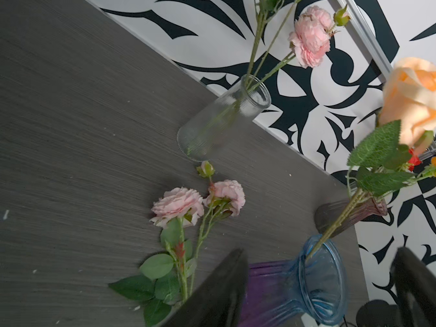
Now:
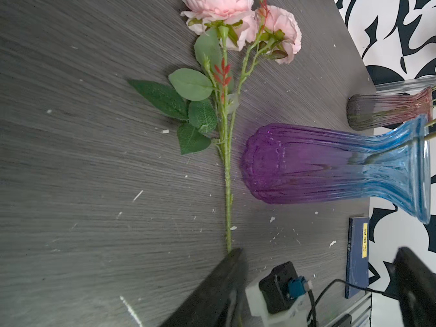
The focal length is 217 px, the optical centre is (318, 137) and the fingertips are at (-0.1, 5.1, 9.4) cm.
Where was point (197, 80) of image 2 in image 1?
[162, 260]
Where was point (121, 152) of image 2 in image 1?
out of view
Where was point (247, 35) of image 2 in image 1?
[198, 213]
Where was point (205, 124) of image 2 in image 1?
[169, 293]
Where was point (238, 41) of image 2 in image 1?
[191, 220]
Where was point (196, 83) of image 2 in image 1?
[161, 263]
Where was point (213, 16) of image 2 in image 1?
[169, 216]
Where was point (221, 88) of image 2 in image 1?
[180, 260]
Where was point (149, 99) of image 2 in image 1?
[123, 293]
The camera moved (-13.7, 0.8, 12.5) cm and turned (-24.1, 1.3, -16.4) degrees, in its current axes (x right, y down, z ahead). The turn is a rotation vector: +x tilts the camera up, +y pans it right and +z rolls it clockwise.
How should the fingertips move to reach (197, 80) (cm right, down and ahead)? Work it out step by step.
Match in image 1: (162, 260)
Lens distortion: small
With the camera's turn undone = (162, 260) rotated by (24.1, -1.3, 16.4) degrees = (155, 116)
Disparity in x = 155 - 197 = -42 px
Pixels from centre = 155 - 318 = -163 px
Depth = (focal length · move right - pixels from centre · move ahead) / disparity = (217 · (-13.7) - (-163) · 12.5) / (-42) = (-2972.9 - (-2037.5)) / (-42) = -935.4 / (-42) = 22.3 cm
Right of the camera ≈ -12.5 cm
Down from the camera ≈ -5.4 cm
Offset = (right, down, depth) - fingertips = (-12.5, -5.4, 22.3) - (-0.1, 5.1, 9.4) = (-12.4, -10.5, 12.9) cm
Between the fingers? no
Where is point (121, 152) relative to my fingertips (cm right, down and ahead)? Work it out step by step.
Match in image 1: out of view, so can't triangulate
Depth ≈ 18.2 cm
Right of the camera = (x - centre x) · depth / focal length = (121 - 318) · 18.2 / 217 = -16.5 cm
Down from the camera = (y - centre y) · depth / focal length = (152 - 137) · 18.2 / 217 = 1.3 cm
Offset = (right, down, depth) - fingertips = (-16.5, 1.3, 18.2) - (-0.1, 5.1, 9.4) = (-16.4, -3.8, 8.8) cm
Between the fingers? no
